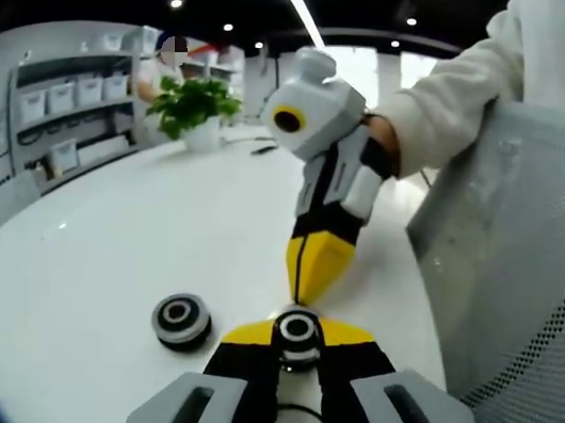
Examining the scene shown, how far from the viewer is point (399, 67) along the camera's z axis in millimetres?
3914

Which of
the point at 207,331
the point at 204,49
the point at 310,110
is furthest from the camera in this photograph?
the point at 204,49

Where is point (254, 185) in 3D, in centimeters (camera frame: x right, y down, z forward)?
(-5.0, -4.6, 40.1)

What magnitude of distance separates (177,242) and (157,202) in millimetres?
159

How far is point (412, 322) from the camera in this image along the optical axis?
0.428 ft

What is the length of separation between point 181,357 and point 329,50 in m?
5.64

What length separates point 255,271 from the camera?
196 mm

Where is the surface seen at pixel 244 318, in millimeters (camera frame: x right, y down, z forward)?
(-28, 76, 148)

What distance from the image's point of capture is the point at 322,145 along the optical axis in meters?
0.18

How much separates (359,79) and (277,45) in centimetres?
206.5

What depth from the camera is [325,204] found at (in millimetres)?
151

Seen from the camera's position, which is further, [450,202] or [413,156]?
[450,202]

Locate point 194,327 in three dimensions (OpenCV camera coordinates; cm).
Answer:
(-5.5, 7.1, 11.9)

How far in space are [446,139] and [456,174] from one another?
0.172 feet

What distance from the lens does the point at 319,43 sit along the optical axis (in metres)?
3.96

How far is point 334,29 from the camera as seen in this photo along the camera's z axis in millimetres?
3406

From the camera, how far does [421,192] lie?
1.158ft

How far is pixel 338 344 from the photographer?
83mm

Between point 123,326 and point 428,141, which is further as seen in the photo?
point 428,141

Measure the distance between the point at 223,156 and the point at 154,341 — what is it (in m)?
0.62

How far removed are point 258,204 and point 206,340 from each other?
0.730ft

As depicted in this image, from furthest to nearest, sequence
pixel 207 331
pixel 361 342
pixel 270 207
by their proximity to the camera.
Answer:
pixel 270 207 > pixel 207 331 > pixel 361 342

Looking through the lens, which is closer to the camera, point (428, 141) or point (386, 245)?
point (428, 141)
